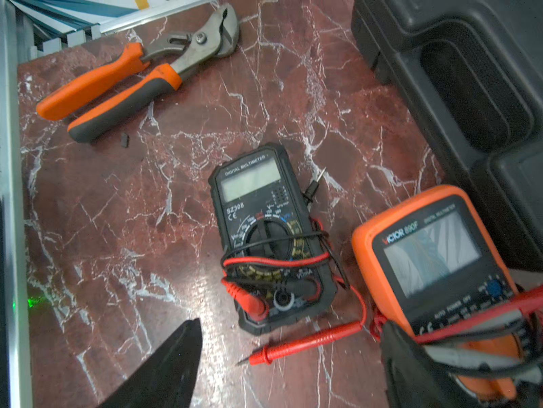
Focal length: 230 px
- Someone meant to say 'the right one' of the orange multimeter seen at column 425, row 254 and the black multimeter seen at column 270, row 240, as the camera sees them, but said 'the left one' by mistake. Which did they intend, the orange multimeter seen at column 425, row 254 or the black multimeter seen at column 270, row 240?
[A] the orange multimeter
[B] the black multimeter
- [A] the orange multimeter
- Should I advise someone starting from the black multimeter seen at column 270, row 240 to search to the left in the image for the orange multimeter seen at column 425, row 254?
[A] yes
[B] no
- [B] no
